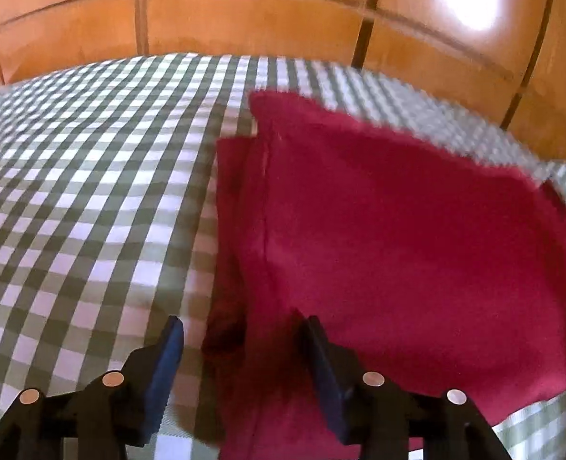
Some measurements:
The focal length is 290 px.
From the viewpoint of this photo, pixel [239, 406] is 9.1cm away.
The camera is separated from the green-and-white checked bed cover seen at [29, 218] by 15.4cm.
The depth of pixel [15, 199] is 16.2cm.
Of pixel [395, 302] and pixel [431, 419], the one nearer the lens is pixel [431, 419].
